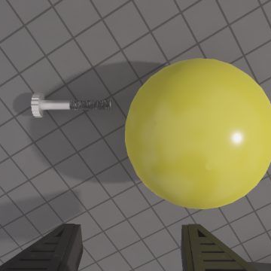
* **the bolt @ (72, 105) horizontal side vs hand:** Left.
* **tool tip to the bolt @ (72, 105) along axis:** 1.8 in.
